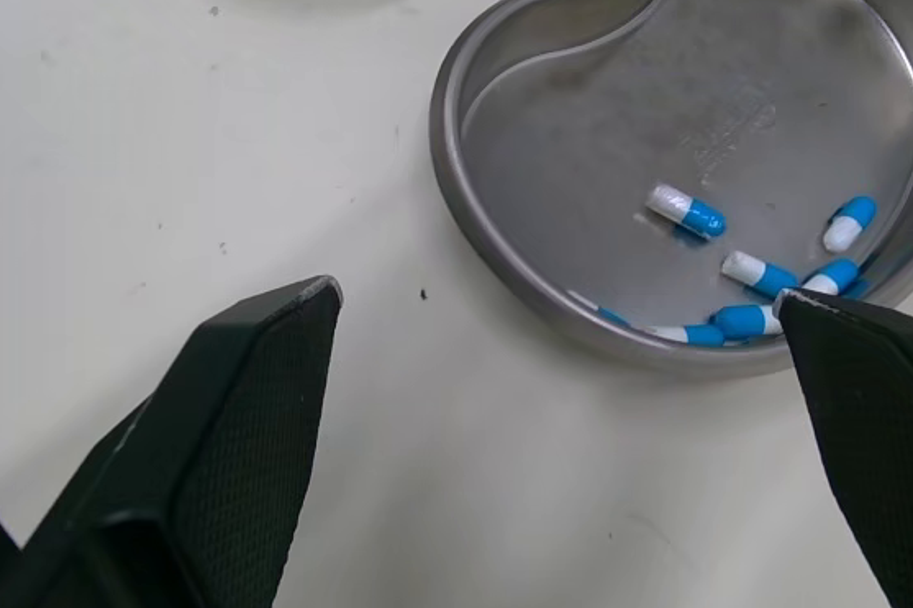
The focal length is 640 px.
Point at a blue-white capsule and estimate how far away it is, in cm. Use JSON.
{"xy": [667, 202], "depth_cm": 16.2}
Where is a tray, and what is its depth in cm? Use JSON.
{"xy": [781, 63], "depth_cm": 18.9}
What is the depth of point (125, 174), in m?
0.144
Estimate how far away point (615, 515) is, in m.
0.135
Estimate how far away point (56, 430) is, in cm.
12.4
